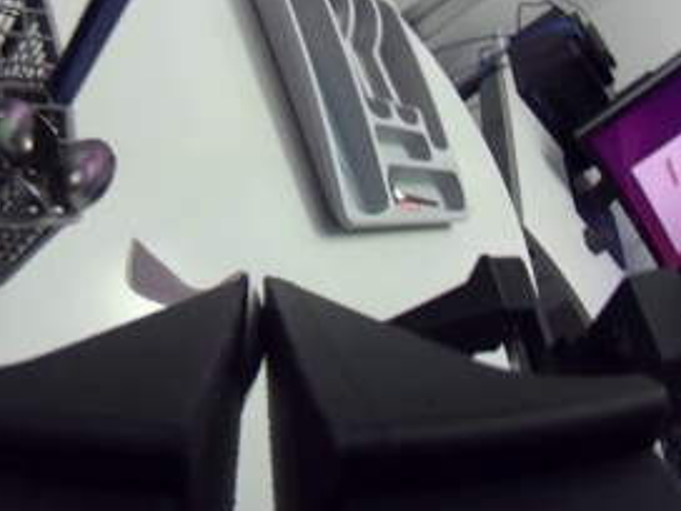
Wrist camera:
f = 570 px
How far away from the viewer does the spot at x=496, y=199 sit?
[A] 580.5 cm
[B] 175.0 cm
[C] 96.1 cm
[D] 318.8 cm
C

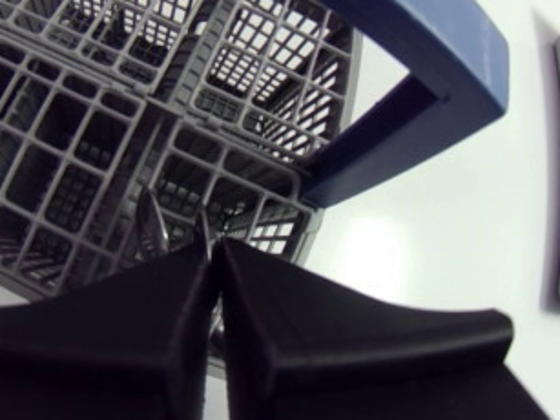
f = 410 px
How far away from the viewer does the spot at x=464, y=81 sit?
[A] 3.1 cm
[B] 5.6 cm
B

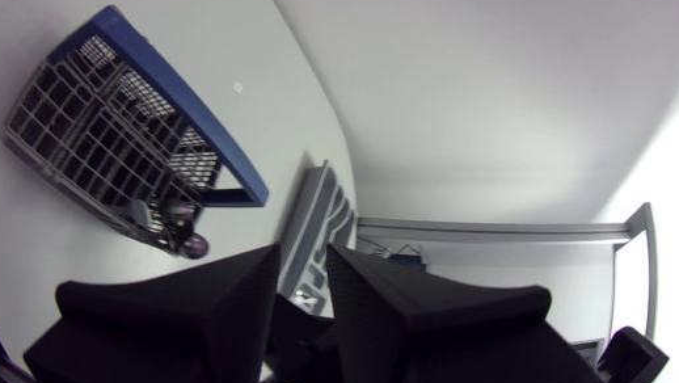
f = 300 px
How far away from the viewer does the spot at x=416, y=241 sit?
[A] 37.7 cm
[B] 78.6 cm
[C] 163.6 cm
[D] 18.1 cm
C

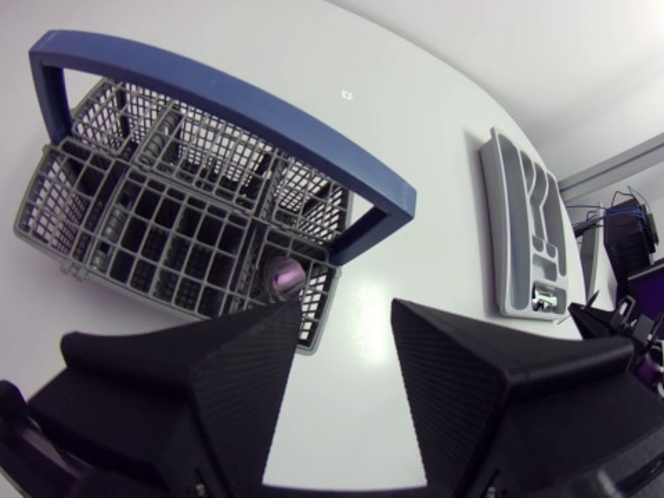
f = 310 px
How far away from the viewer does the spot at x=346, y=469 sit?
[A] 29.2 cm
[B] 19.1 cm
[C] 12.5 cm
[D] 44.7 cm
A

